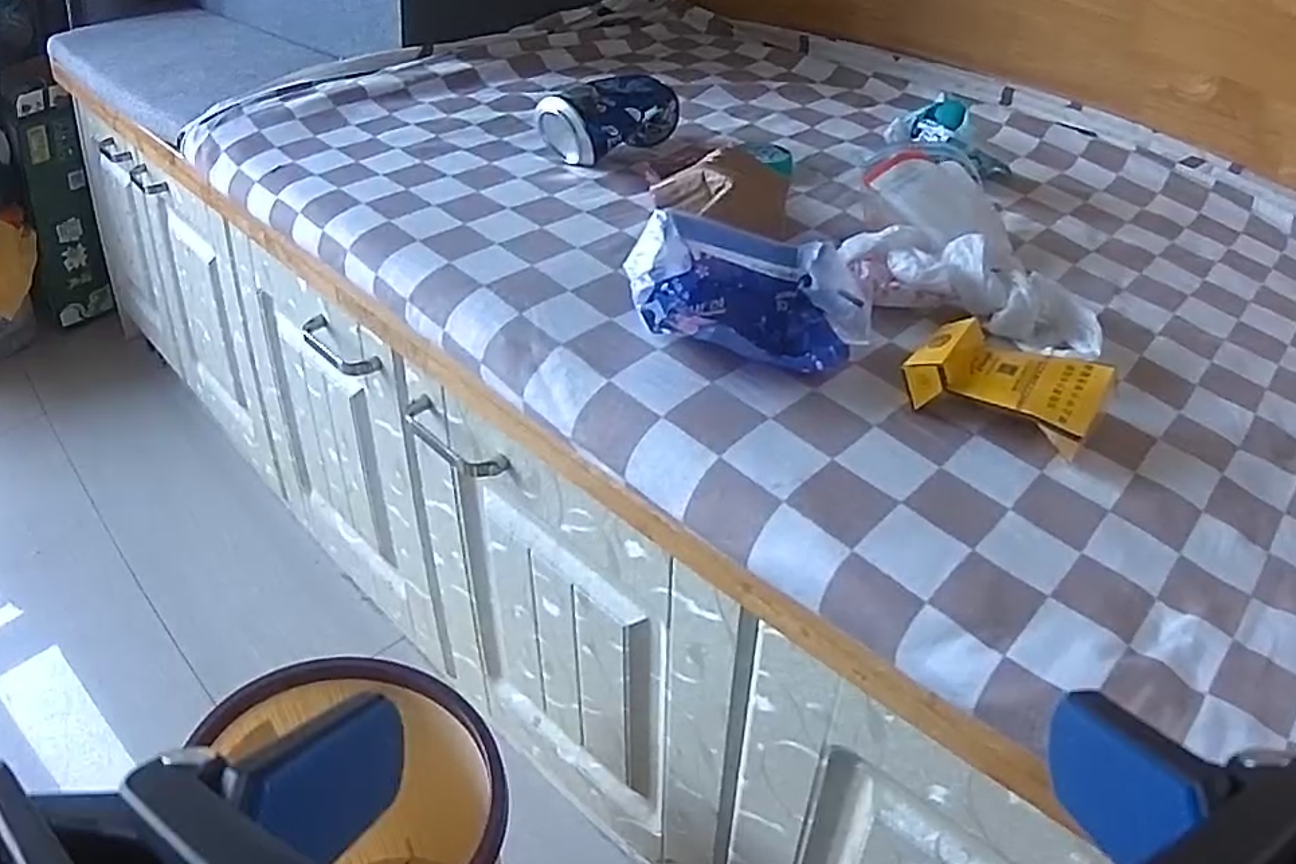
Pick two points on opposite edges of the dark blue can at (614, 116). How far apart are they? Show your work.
Physical size ≈ 11.1 cm
Edges: (541, 136), (680, 99)
Size in pixels = √((680 - 541)² + (136 - 99)²) = 144 px
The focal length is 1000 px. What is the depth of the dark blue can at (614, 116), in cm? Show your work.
Depth = focal length · physical size / size in pixels = 1000 · 11.1 / 144 = 77.1 cm
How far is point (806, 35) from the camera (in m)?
1.02
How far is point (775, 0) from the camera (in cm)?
103.9
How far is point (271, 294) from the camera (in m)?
0.87
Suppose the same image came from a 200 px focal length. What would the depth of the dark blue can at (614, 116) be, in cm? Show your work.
Depth = focal length · physical size / size in pixels = 200 · 11.1 / 144 = 15.4 cm
